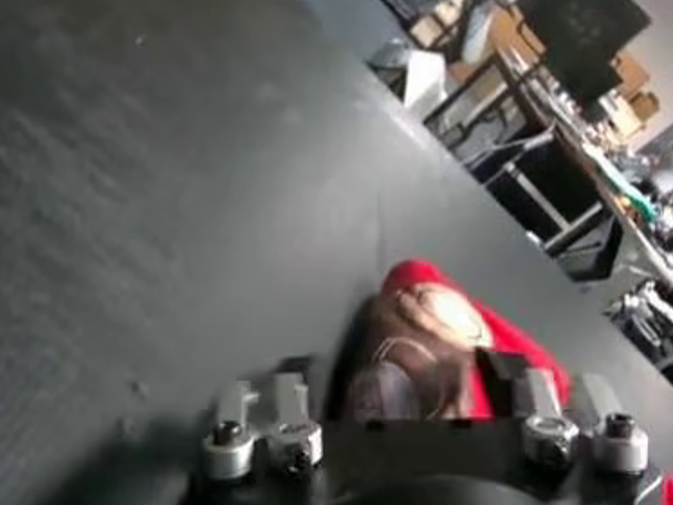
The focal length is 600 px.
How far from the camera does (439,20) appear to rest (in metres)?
5.566

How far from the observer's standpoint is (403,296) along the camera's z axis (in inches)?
10.04

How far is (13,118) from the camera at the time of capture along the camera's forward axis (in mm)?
197

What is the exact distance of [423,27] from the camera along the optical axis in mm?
5714

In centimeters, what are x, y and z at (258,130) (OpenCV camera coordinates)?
(-4.1, -6.5, 31.9)

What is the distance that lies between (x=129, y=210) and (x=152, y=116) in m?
0.062

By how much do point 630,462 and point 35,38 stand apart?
248 millimetres

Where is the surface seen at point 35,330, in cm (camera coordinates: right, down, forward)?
(-7.6, 2.0, 15.8)

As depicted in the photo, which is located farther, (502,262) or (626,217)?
(626,217)

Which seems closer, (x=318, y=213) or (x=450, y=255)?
(x=318, y=213)

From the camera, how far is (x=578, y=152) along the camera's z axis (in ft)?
6.449

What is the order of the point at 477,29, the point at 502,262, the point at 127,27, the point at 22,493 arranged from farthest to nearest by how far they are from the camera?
the point at 477,29, the point at 502,262, the point at 127,27, the point at 22,493

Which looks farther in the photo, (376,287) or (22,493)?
(376,287)

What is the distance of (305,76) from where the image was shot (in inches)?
16.56

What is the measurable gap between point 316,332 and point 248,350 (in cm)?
4.2

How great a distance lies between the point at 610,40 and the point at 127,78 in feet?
6.924

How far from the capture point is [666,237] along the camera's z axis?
2423 mm

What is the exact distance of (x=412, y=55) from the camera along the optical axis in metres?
3.035

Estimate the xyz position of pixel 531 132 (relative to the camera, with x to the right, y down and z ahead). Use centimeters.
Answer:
(74.5, -45.6, 218.7)

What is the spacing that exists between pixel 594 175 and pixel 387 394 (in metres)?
1.847

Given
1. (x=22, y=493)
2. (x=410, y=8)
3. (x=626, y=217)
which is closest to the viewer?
(x=22, y=493)

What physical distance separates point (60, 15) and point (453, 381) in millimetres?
219

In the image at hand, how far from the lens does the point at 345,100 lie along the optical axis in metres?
0.453
